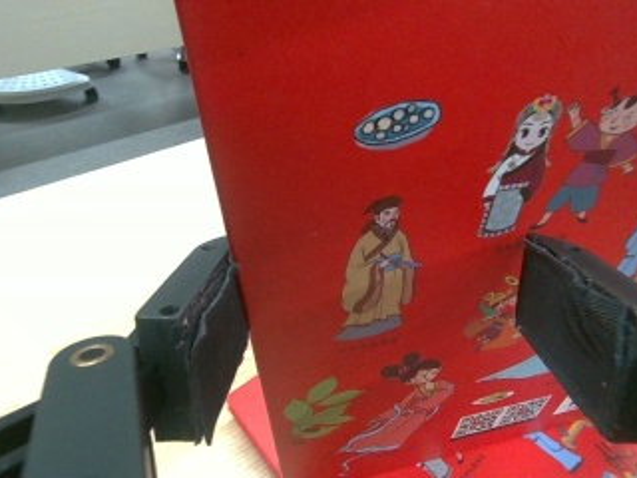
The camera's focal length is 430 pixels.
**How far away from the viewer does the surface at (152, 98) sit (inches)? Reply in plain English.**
In camera coordinates, the surface at (152, 98) has a depth of 71.6 inches.

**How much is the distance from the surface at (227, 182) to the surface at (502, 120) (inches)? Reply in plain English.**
Between the surface at (227, 182) and the surface at (502, 120), the distance is 2.0 inches.

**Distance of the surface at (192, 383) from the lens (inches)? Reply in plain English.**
The distance from the camera to the surface at (192, 383) is 2.8 inches.

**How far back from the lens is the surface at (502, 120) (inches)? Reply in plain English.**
The scene depth at the surface at (502, 120) is 3.0 inches.

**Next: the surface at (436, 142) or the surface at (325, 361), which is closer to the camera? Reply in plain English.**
From the camera's viewpoint, the closer of the surface at (436, 142) and the surface at (325, 361) is the surface at (436, 142).

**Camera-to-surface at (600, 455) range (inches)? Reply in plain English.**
By my estimate, the surface at (600, 455) is 7.8 inches from the camera.

